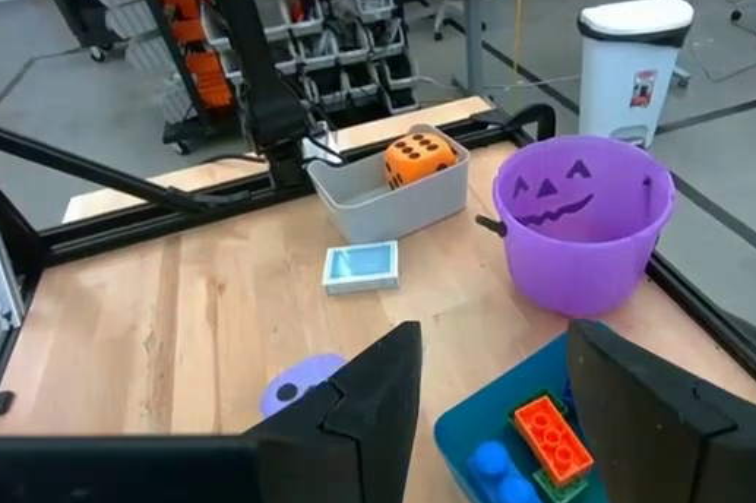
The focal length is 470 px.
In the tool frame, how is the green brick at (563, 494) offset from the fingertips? Move 8.0 centimeters to the right, 24.8 centimeters down and 18.3 centimeters forward.
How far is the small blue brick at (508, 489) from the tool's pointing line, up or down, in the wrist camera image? Offset is 21.8 centimeters down.
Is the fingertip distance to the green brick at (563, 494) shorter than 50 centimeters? yes
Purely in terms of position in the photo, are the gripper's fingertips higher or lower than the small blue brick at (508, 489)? The gripper's fingertips are higher in the photo.
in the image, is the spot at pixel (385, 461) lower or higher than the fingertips The spot at pixel (385, 461) is lower in the image.
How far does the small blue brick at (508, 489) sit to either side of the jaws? Looks like 3.3 centimeters to the right.
